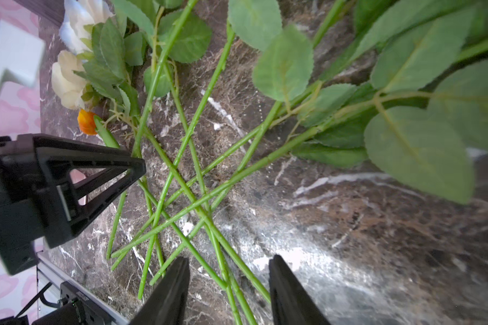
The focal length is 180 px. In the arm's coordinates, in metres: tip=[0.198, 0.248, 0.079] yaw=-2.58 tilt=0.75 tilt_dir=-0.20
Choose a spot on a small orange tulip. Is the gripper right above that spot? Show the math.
Small orange tulip: pixel (85, 116)
Spot straight below the gripper: (274, 229)
Error right in the picture ≈ -0.286 m
Error up in the picture ≈ 0.121 m
Picture right, in the arm's axes = (cos(yaw), sin(yaw)) = (cos(-2.58), sin(-2.58)) = (-0.846, -0.533)
Picture up, in the arm's axes = (-sin(yaw), cos(yaw)) = (0.533, -0.846)
Move = error right · picture right + error up · picture up = -0.286 · (-0.846, -0.533) + 0.121 · (0.533, -0.846) = (0.306, 0.050) m
Goal = tip + move = (0.198, 0.248) + (0.306, 0.050) = (0.504, 0.298) m
Distance to move = √(0.306² + 0.050²) = 0.310 m
Lined up (within 0.02 m)? 0.310 ≥ 0.02, so no
